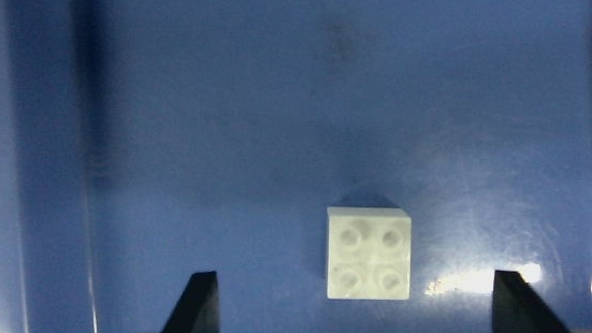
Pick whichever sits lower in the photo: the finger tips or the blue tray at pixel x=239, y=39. the finger tips
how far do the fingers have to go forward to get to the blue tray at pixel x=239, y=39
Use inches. ~2.2 in
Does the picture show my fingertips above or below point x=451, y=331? above
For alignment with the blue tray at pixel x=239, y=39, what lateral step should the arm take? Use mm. left: 46 mm
